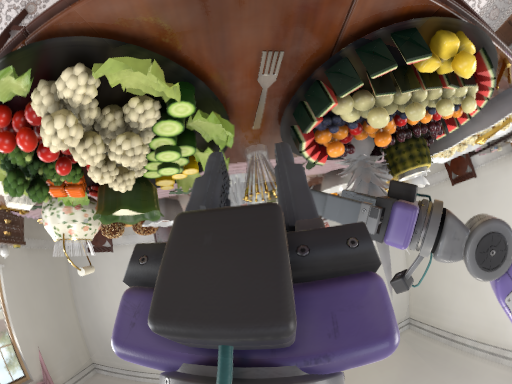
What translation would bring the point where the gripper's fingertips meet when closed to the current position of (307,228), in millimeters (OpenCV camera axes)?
(25, 37, -72)

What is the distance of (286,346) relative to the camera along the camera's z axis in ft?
0.14

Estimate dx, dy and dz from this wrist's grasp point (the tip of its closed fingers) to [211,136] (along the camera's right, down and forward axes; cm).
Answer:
(-5.8, -5.5, 12.7)

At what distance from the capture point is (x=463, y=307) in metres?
1.40

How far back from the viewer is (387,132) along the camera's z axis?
320 mm

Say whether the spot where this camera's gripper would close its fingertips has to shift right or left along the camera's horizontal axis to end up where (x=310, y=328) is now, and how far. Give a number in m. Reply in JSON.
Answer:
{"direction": "right", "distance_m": 0.018}

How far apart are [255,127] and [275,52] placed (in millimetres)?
153

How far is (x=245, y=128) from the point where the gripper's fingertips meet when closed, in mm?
190

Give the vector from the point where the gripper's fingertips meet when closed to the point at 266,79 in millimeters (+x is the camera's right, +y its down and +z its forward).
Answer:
(16, -106, 62)

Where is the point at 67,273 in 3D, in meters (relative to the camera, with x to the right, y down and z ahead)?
(-3.055, 1.321, 2.291)

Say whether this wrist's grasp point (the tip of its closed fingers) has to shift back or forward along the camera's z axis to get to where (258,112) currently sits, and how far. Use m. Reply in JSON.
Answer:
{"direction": "forward", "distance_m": 0.129}

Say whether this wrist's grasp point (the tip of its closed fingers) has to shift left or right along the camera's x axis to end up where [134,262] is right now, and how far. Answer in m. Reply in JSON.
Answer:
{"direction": "left", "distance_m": 0.045}

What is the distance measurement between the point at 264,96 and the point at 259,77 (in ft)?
0.12

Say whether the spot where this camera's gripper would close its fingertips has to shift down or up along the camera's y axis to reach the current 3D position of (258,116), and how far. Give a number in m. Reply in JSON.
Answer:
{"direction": "up", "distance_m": 0.088}

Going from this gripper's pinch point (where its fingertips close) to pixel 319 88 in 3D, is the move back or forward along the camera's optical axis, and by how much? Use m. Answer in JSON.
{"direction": "forward", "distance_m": 0.067}

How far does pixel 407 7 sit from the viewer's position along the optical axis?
0.362ft

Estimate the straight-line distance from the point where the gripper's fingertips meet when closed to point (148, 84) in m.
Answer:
0.12

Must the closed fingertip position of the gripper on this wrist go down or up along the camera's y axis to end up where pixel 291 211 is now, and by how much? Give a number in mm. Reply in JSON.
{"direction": "down", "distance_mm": 31}

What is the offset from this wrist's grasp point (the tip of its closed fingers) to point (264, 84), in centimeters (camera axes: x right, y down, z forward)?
(1.4, -10.4, 7.0)
